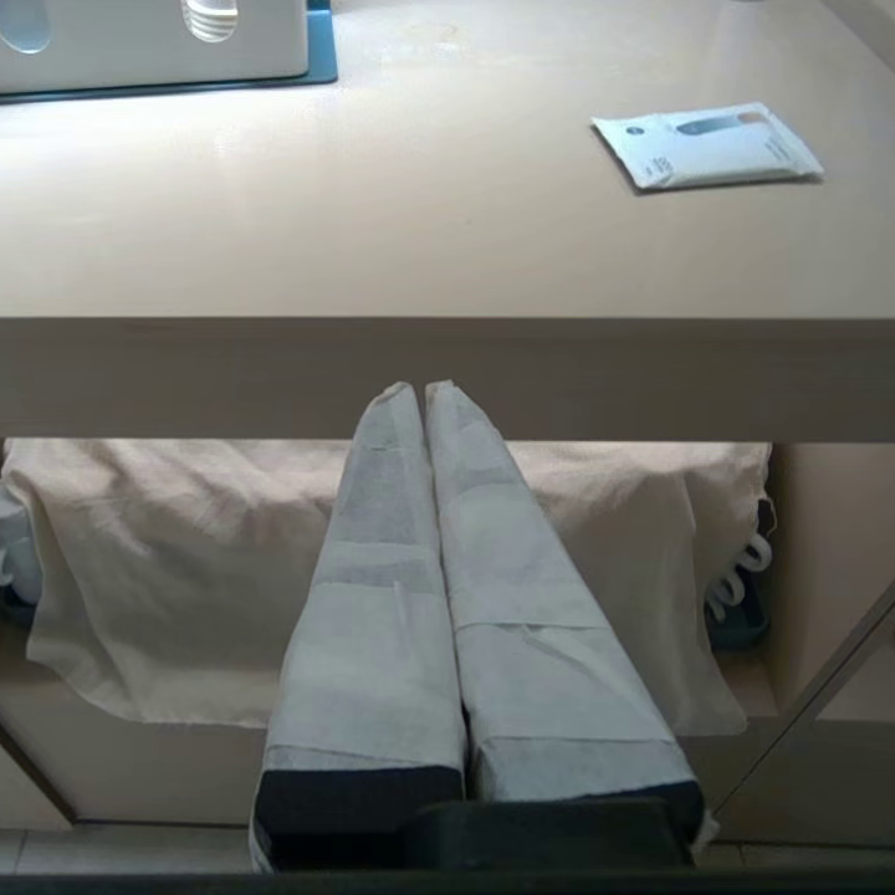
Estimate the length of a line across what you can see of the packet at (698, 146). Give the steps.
True span: about 12.0 cm
Edge pixels: (617, 154), (799, 138)
Span in pixels = sqrt((799 - 617)^2 + (154 - 138)^2) = 183 px
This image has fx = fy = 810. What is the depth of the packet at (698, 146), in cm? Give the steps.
Depth = focal length * true span / span in pixels = 810 * 12.0 / 183 = 53.1 cm
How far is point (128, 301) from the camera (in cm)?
43.9
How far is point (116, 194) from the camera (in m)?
0.52
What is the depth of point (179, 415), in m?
0.49
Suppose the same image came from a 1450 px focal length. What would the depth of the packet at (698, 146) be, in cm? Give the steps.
Depth = focal length * true span / span in pixels = 1450 * 12.0 / 183 = 95.1 cm
